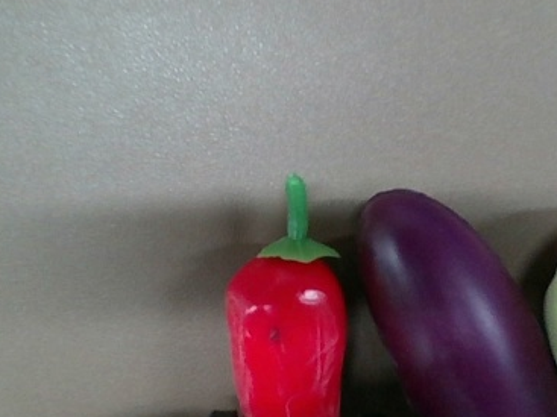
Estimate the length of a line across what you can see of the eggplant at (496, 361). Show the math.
Actual size ~ 3.8 cm
Opposite edges: (407, 399), (546, 341)
Size in the image = sqrt((546 - 407)**2 + (399 - 341)**2) = 151 px
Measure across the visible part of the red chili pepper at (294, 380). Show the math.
Actual size ~ 2.7 cm
Opposite edges: (235, 388), (340, 375)
Size in the image = sqrt((340 - 235)**2 + (388 - 375)**2) = 106 px
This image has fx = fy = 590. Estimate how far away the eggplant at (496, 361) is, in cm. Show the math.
Depth = focal length * actual size / size in the image = 590 * 3.8 / 151 = 14.8 cm
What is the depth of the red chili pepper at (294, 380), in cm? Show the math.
Depth = focal length * actual size / size in the image = 590 * 2.7 / 106 = 15.0 cm
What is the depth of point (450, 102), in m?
0.17
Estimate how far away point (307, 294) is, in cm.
14.2
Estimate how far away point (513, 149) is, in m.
0.17
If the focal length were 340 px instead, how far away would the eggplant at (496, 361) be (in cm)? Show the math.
Depth = focal length * actual size / size in the image = 340 * 3.8 / 151 = 8.6 cm
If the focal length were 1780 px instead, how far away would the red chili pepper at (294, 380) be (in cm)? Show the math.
Depth = focal length * actual size / size in the image = 1780 * 2.7 / 106 = 45.3 cm
